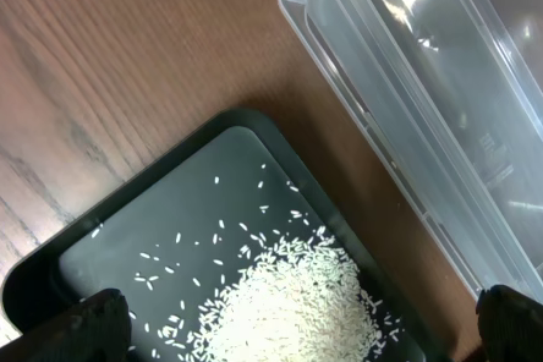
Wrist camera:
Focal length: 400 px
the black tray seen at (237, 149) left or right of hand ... left
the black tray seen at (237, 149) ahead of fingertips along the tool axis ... 7.3 in
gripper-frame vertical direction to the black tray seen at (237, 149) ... down
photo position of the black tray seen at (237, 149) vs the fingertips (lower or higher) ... higher
